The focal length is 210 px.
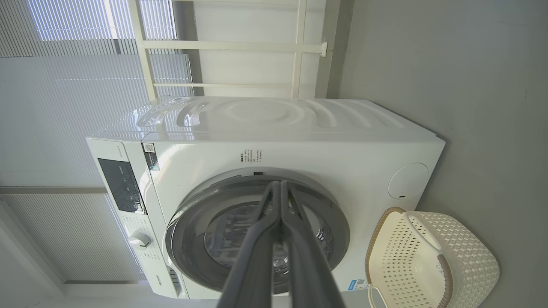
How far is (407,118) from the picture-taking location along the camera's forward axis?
571mm

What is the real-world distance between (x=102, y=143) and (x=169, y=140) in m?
0.139

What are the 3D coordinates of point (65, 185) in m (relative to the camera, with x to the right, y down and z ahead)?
(-1.266, 0.206, 1.235)

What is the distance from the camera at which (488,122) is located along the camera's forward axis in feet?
1.219

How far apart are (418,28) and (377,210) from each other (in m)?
0.482

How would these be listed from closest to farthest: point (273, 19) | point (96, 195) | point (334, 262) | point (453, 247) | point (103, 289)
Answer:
point (453, 247), point (334, 262), point (273, 19), point (96, 195), point (103, 289)

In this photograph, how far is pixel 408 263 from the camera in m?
0.561

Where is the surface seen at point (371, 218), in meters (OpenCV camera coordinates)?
(0.249, 0.172, 0.538)

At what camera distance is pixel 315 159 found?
440 millimetres

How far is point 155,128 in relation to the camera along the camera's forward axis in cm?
46.2

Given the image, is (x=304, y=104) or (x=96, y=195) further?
(x=96, y=195)

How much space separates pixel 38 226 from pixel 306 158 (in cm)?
199.1

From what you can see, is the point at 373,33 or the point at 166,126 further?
the point at 373,33

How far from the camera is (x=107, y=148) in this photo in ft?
1.386

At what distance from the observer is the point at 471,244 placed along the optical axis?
0.365 m

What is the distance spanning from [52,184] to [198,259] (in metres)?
1.340

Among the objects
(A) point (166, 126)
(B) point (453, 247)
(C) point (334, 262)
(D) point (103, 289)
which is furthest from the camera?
(D) point (103, 289)

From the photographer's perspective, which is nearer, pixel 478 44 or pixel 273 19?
pixel 478 44

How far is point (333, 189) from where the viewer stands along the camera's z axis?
0.483 meters

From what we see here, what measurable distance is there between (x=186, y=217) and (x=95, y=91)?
0.979 metres

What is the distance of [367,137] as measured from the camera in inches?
17.34

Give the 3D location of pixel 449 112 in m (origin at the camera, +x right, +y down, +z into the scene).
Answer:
(0.384, -0.085, 0.453)

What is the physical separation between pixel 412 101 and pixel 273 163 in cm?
42.4
